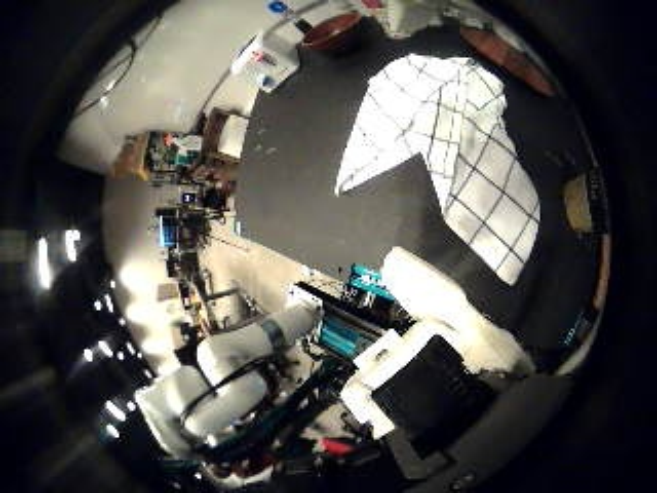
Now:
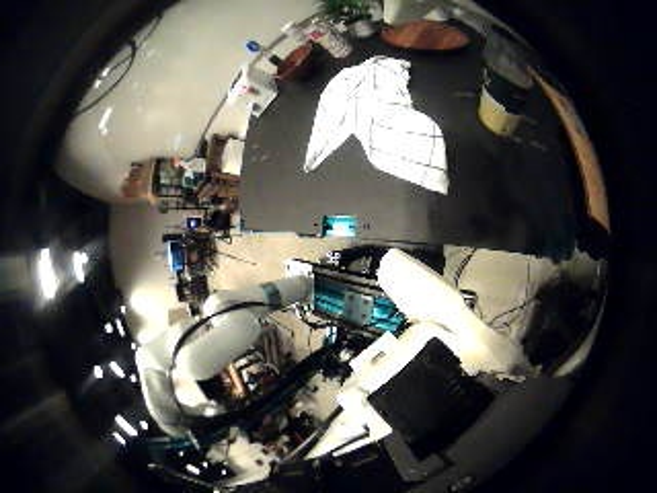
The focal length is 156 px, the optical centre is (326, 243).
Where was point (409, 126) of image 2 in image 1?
[507, 186]
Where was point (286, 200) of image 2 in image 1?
[299, 220]
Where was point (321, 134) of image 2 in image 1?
[367, 140]
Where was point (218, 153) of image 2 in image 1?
[217, 130]
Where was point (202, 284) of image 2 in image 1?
[193, 261]
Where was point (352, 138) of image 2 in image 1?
[417, 160]
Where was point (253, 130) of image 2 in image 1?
[260, 110]
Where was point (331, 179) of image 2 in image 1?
[373, 215]
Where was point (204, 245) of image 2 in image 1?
[197, 223]
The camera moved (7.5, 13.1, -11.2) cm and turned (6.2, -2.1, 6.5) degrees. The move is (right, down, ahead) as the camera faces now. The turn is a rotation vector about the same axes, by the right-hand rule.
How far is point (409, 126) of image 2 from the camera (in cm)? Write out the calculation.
In image 1: (507, 186)
Lens distortion: too large to triangulate
Estimated depth ≈ 22.6 cm
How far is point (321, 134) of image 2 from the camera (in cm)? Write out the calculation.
In image 1: (367, 140)
Lens distortion: too large to triangulate
Estimated depth ≈ 37.1 cm
